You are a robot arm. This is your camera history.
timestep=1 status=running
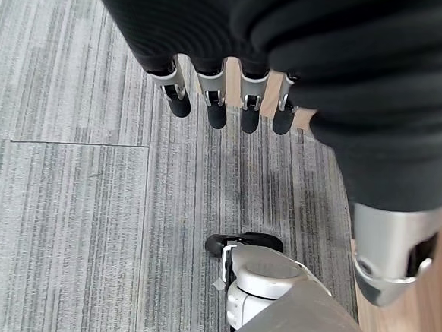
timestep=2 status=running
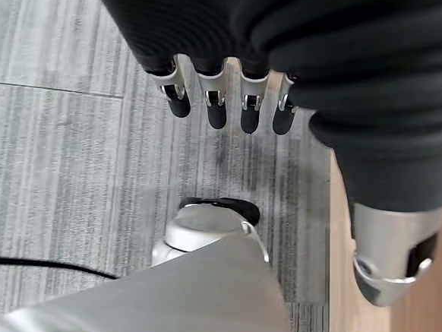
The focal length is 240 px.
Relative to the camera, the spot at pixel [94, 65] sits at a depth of 607mm.
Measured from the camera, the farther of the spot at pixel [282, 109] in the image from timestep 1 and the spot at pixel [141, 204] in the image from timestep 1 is the spot at pixel [141, 204] in the image from timestep 1.
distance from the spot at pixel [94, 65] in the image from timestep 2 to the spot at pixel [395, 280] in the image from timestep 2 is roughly 699mm
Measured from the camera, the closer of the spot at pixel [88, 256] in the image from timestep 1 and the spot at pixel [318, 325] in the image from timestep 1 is the spot at pixel [318, 325] in the image from timestep 1.
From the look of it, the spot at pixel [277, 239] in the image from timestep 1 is 568mm from the camera.
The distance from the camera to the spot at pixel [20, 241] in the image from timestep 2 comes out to 522mm.
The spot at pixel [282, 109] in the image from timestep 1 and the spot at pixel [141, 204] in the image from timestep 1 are 512mm apart.
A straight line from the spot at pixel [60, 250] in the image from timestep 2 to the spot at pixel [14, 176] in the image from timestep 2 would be 192mm long.
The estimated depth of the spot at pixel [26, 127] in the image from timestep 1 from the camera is 617mm.
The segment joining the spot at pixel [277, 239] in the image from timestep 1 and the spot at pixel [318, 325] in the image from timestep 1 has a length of 468mm.
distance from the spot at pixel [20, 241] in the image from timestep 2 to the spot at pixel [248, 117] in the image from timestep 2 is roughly 594mm
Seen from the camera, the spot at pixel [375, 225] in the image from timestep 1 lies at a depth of 73mm.
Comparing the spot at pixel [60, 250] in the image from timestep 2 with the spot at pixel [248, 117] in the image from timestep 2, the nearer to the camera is the spot at pixel [248, 117] in the image from timestep 2.
